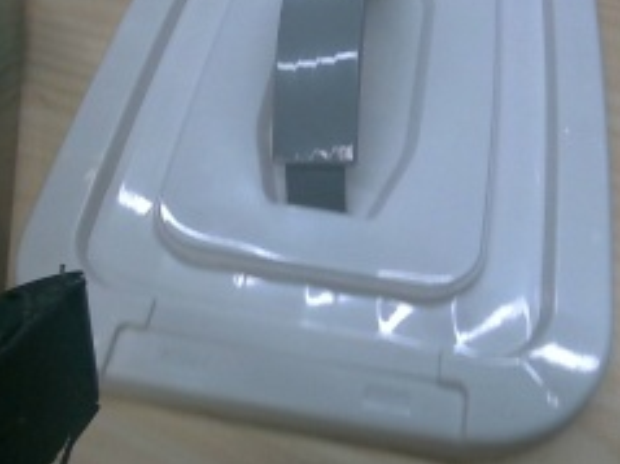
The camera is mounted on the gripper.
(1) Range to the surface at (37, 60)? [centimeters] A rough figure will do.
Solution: 21
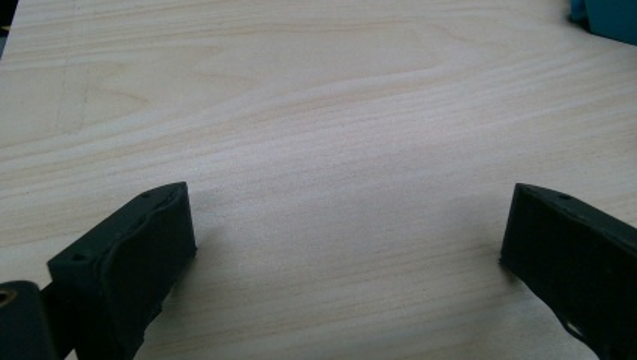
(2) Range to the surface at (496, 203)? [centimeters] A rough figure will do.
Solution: 10
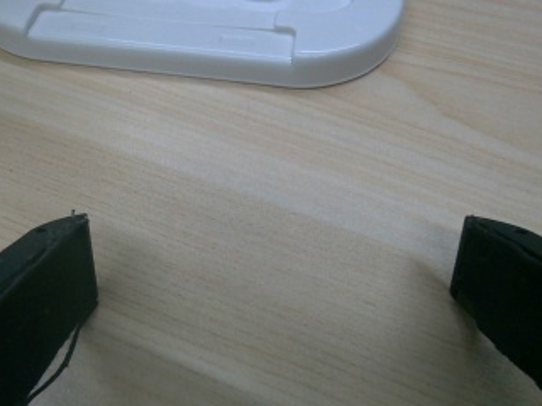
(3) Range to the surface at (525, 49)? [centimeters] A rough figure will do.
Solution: 15
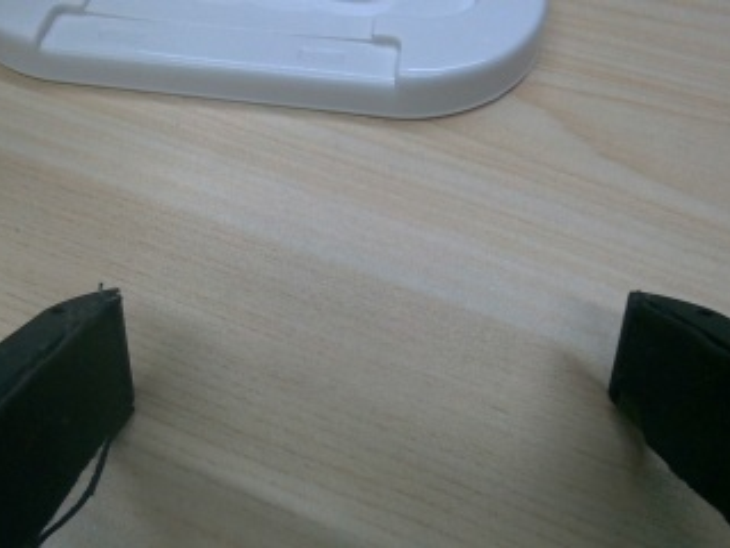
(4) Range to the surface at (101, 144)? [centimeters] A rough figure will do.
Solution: 12
